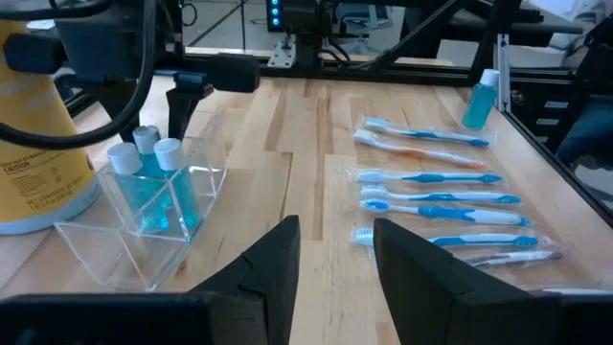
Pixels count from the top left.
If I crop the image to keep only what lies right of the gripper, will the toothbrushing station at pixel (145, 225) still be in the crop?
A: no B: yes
A
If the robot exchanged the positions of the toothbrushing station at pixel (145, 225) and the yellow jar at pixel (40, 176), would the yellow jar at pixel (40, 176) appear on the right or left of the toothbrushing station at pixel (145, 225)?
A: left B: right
B
